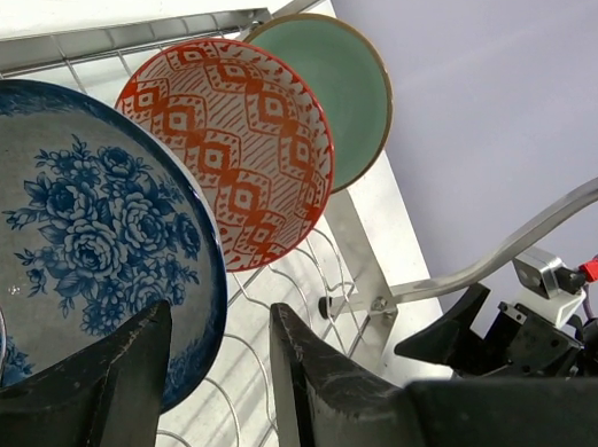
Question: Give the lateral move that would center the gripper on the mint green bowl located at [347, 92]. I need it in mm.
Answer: 77 mm to the right.

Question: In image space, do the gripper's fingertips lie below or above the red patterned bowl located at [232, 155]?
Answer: Below.

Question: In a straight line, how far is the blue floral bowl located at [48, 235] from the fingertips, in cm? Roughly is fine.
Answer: 9 cm.

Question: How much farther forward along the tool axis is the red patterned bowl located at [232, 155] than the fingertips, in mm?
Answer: 129 mm.

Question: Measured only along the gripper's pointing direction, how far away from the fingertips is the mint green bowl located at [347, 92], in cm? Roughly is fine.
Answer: 19 cm.

